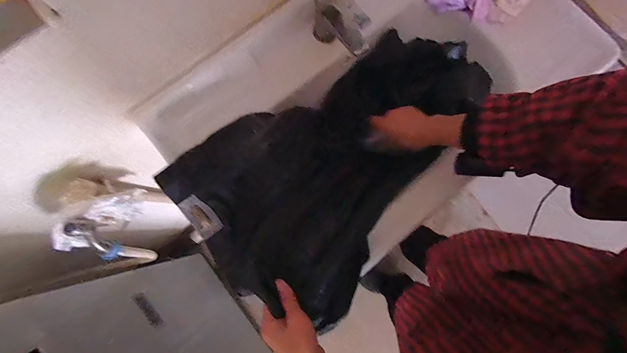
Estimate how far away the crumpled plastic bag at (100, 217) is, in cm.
51.0
